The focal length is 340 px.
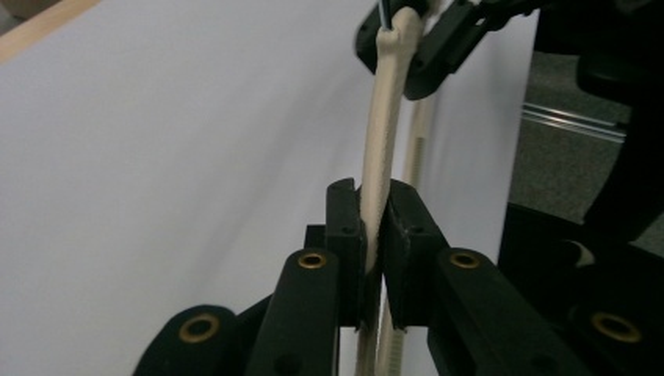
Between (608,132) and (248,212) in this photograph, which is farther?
(608,132)

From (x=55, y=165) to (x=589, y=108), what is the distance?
1.482 meters

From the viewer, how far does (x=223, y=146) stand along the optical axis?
27.7 cm

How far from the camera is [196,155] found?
0.892ft

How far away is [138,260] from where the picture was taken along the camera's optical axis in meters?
0.222

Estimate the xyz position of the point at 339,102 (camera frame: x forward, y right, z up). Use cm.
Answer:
(30.2, 0.6, 7.6)

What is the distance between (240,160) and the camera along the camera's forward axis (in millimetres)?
268

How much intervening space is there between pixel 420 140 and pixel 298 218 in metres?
0.118

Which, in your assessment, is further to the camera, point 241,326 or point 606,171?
point 606,171

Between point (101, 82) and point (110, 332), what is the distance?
24.8cm

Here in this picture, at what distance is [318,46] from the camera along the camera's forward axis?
0.352 meters

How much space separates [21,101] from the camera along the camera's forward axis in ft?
1.035

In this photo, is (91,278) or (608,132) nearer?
(91,278)

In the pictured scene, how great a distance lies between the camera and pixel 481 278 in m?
0.067

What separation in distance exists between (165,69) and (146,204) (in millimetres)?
162

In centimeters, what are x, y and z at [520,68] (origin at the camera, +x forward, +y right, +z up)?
(32.1, 17.9, 11.4)

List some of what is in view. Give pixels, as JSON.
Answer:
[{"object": "hanger", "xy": [387, 94]}]

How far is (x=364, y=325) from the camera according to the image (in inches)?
3.44
